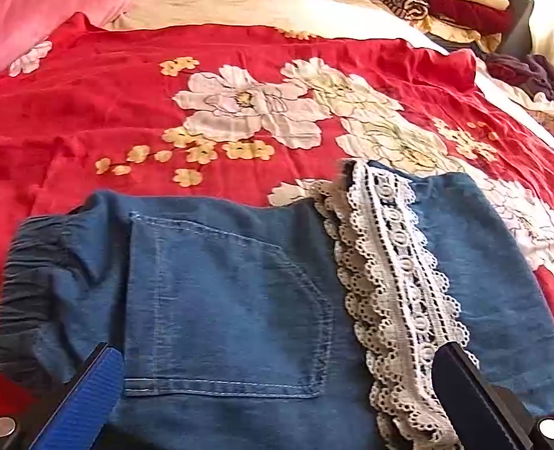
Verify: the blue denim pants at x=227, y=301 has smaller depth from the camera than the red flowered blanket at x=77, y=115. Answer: Yes
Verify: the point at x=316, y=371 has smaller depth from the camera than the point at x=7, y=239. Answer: Yes
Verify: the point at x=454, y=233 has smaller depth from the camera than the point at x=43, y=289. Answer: No
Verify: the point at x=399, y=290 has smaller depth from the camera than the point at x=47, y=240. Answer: No
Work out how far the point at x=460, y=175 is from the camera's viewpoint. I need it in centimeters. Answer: 32.4 cm
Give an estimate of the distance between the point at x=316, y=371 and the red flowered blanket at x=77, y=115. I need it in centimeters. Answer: 31.5 cm
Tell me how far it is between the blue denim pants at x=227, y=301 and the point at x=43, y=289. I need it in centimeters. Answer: 9.4 cm
